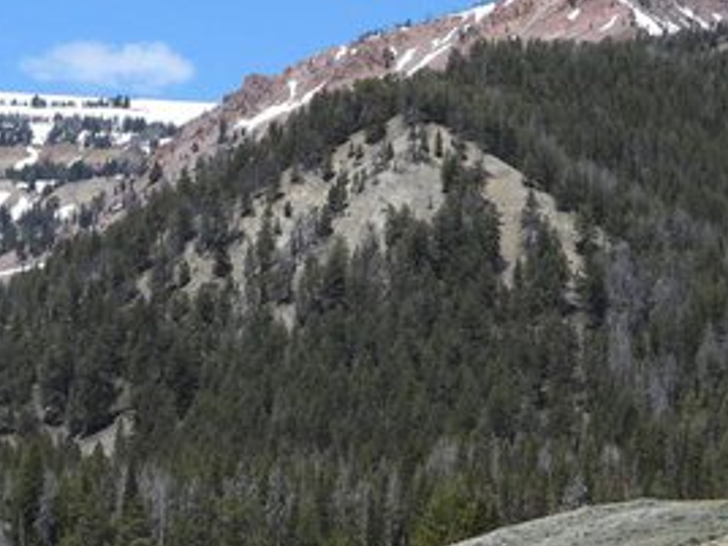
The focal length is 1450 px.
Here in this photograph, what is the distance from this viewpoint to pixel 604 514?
180 ft

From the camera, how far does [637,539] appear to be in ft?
157

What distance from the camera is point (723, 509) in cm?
4960

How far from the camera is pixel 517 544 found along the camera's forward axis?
53324 mm
